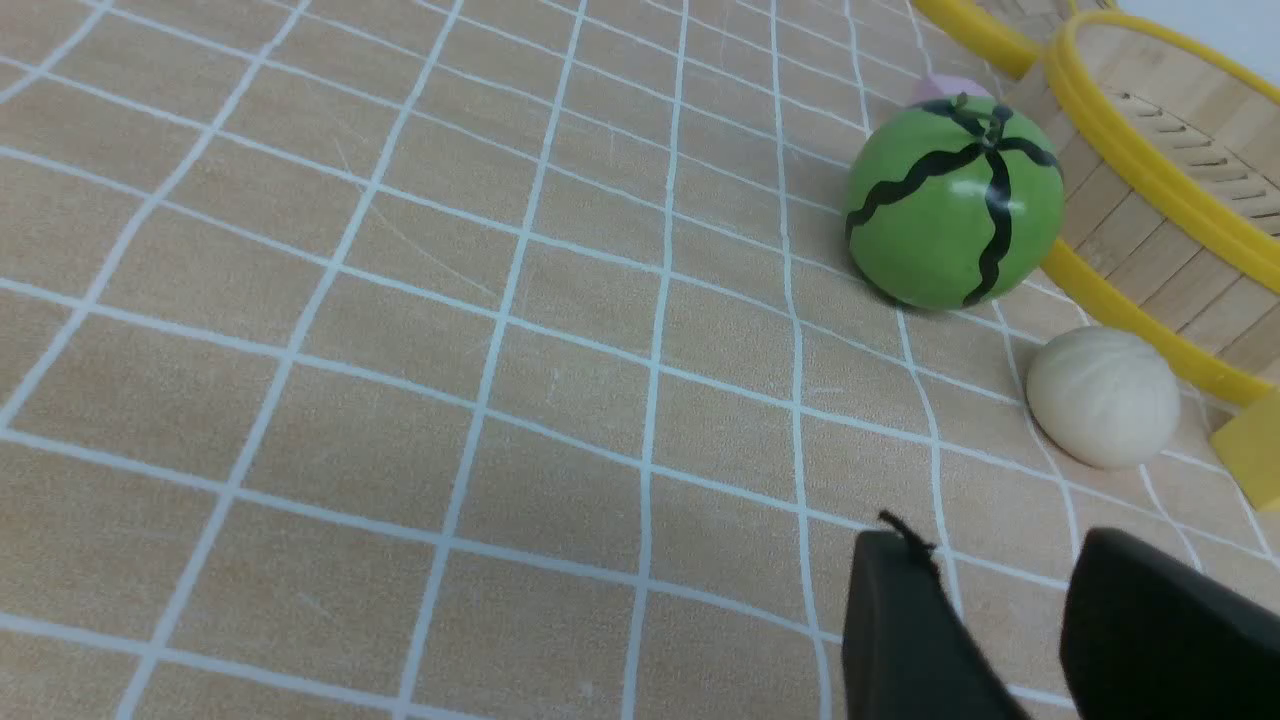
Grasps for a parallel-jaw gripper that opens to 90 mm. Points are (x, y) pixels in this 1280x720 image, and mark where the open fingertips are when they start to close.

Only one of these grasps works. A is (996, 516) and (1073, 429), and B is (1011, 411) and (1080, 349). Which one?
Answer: B

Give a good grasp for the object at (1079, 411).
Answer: [[1038, 337], [1133, 486]]

